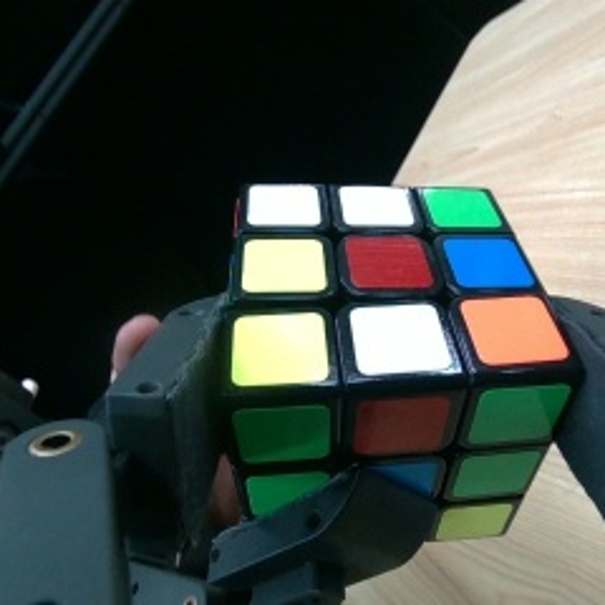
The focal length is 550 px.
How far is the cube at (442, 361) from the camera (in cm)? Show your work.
Actual span ≈ 5.5 cm
Endpoints: (224, 357), (580, 365)
Span in the image = sqrt((580 - 224)^2 + (365 - 357)^2) = 356 px
Distance from the camera = focal length * actual span / span in the image = 550 * 5.5 / 356 = 8.5 cm
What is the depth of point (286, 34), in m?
1.148
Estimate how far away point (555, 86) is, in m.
0.397
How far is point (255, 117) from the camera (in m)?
1.138
